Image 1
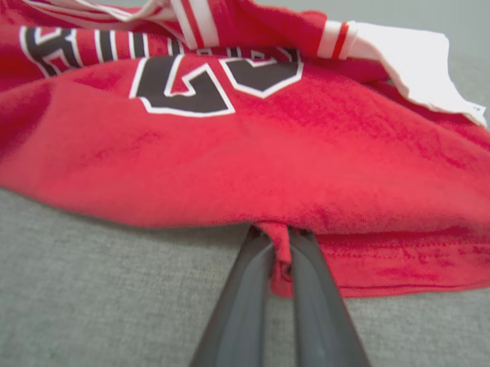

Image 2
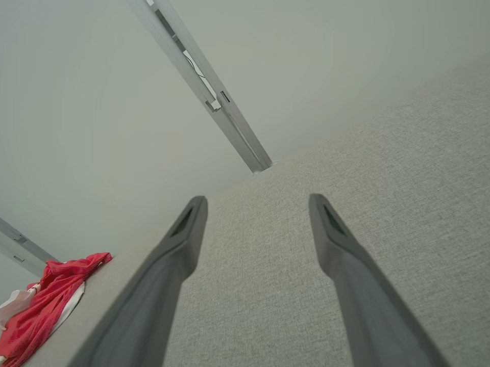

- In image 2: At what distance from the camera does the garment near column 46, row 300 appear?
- 51.8 centimeters
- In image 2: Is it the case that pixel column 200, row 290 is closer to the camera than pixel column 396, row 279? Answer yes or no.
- no
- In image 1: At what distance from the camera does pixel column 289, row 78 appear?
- 13.1 centimeters
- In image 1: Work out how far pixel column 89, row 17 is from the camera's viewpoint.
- 14.9 centimeters
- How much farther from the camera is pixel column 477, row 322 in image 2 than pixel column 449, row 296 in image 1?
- 5.0 centimeters
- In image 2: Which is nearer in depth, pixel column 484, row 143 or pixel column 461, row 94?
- pixel column 484, row 143
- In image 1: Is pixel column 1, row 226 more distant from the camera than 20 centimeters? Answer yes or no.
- no
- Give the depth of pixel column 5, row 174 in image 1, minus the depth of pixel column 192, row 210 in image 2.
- 3.0 centimeters
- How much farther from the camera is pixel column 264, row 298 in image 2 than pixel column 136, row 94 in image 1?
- 11.8 centimeters
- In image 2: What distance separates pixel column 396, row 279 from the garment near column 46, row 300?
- 64.7 centimeters
